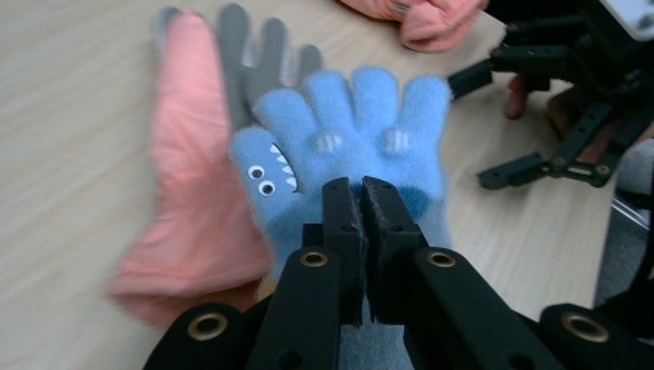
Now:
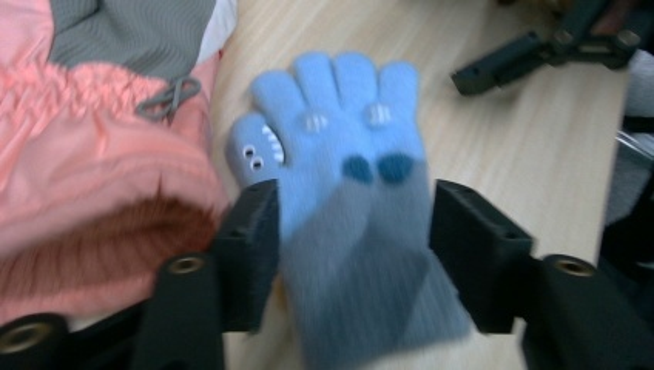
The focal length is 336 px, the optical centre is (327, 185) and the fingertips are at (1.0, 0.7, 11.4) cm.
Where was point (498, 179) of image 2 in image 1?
[513, 255]
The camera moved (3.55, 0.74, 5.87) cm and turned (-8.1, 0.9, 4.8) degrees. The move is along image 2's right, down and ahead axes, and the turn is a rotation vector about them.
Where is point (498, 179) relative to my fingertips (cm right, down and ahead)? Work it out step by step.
Match in image 1: (513, 255)
Lens distortion: small
Corrected for the turn = (513, 255) rotated by (8.1, -0.9, -4.8) degrees = (506, 191)
Parallax in y = 191 - 179 = 12 px
Pixels from centre = 191 - 185 = 6 px
Depth = (focal length * move down - pixels from centre * move ahead) / parallax = (336 * 0.74 - 6 * 5.87) / 12 = (248.64 - 35.22) / 12 = 213.42 / 12 = 17.8 cm
Right of the camera = (x - centre x) * depth / focal length = (498 - 327) * 17.8 / 336 = 9.1 cm
Down from the camera = (y - centre y) * depth / focal length = (179 - 185) * 17.8 / 336 = -0.3 cm
From the fingertips = (right, down, depth) - fingertips = (9.1, -0.3, 17.8) - (1.0, 0.7, 11.4) = (8.1, -1.0, 6.4) cm
Would the fingertips close on that exact spot? no
